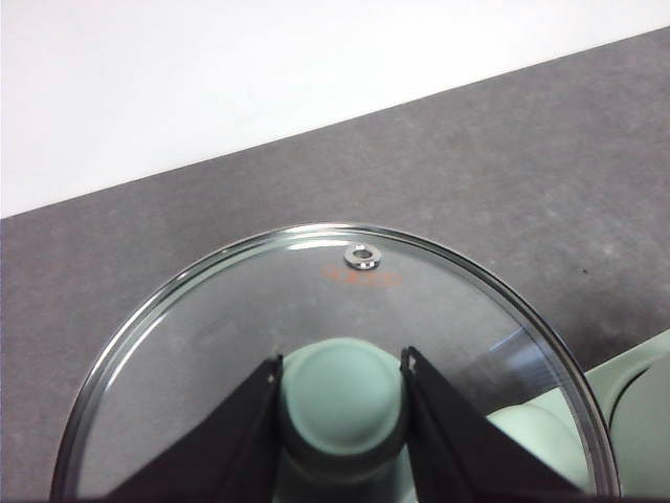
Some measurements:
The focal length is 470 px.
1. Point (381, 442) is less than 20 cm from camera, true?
Yes.
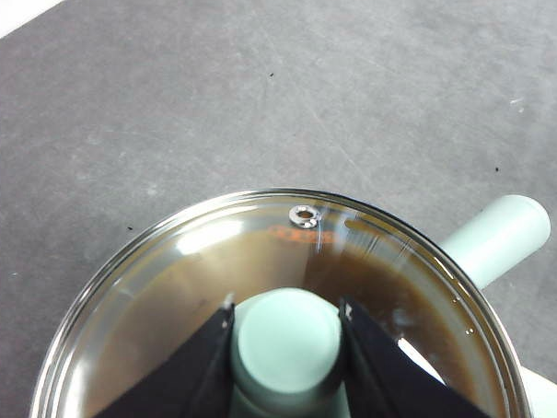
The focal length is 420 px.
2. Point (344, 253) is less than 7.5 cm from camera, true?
No.
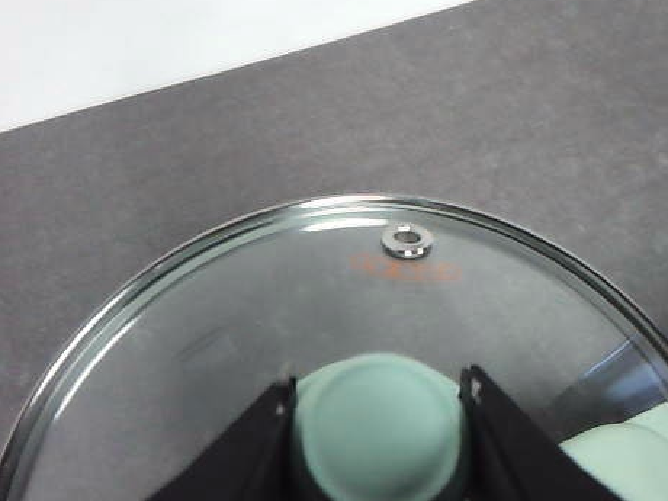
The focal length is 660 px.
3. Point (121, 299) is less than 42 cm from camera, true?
Yes.
